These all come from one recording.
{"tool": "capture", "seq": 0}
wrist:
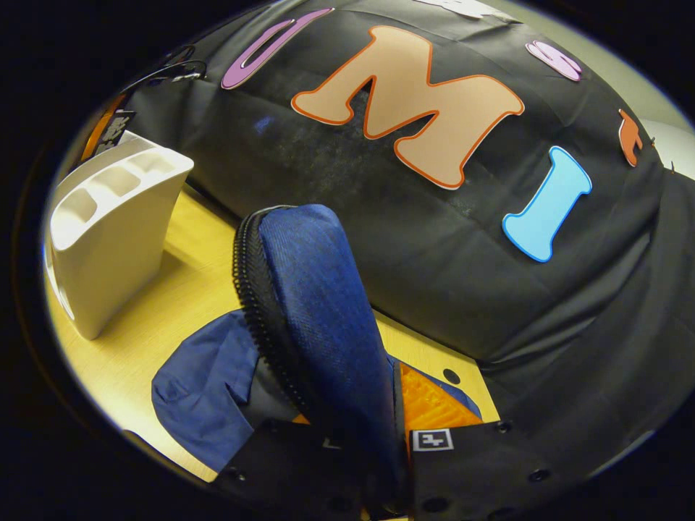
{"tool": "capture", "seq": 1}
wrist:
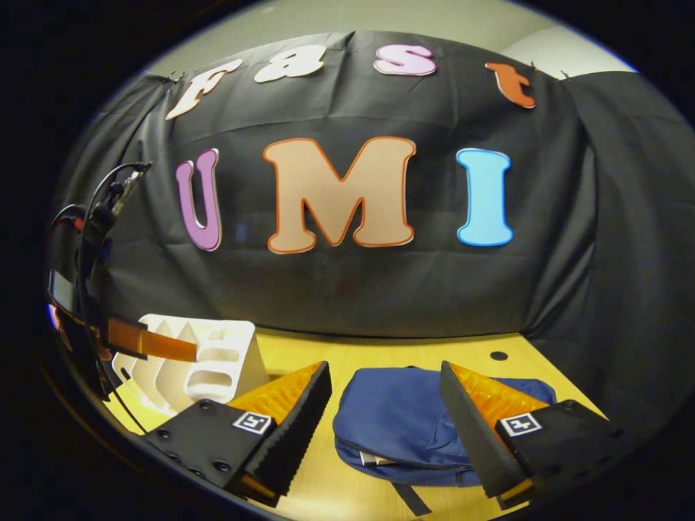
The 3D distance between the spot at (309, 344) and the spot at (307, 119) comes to 70 cm.
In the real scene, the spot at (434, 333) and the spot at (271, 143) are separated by 75 cm, point to point.
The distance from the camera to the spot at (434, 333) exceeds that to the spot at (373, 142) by 12 cm.
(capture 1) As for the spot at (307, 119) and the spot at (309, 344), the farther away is the spot at (309, 344).
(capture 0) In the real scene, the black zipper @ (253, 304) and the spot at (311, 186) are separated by 40 cm, point to point.
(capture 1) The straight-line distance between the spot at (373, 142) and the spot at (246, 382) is 61 cm.
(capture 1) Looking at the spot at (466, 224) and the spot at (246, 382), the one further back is the spot at (466, 224).
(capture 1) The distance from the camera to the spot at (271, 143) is 51 cm.
